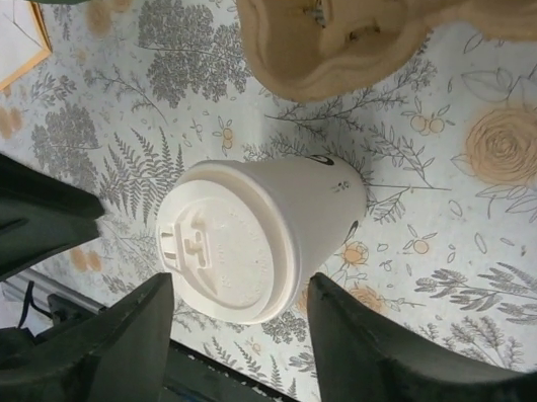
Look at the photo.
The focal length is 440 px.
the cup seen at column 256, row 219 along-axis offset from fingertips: 1.9 inches
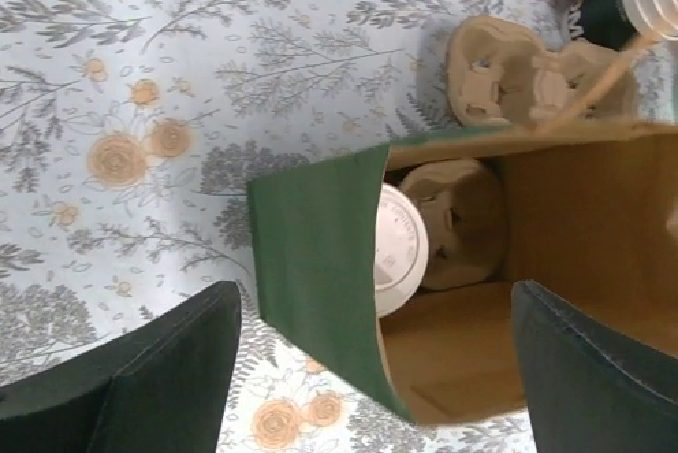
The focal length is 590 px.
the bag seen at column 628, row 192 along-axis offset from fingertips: 6.5 inches
